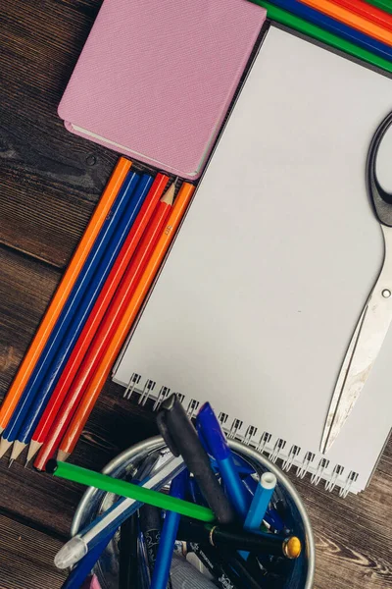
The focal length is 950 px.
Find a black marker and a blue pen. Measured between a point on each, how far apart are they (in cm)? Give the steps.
Black marker: pixel (193, 455), depth ≈ 37.9 cm
Blue pen: pixel (113, 517), depth ≈ 39.7 cm
Gap in the image plane ≈ 4.5 cm
Depth gap = 39.7 - 37.9 = 1.8 cm
Distance = √(gap in the image plane² + depth gap²) = √(4.5² + 1.8²) = 4.8 cm
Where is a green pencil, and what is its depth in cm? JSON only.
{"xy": [128, 491], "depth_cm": 38.0}
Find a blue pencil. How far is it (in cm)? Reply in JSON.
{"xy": [83, 308], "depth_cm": 44.8}
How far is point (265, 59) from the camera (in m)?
0.444
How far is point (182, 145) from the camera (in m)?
0.437
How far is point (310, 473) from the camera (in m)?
0.460
